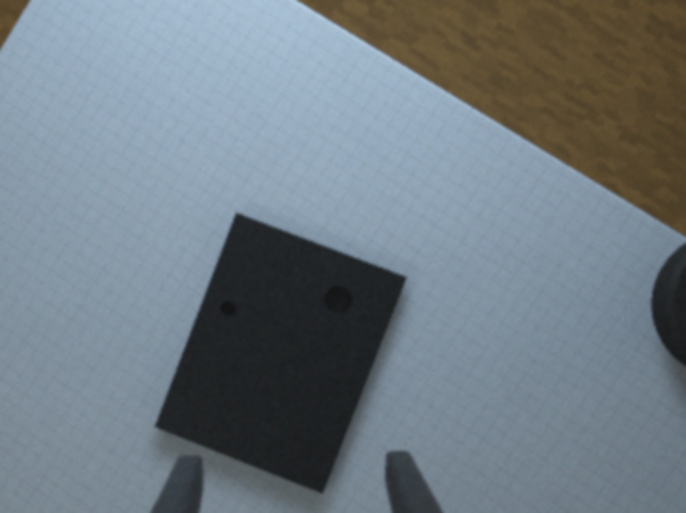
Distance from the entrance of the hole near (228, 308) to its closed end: 6 mm
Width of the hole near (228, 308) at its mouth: 9 mm
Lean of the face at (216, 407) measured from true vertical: 90°
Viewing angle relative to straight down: 5°
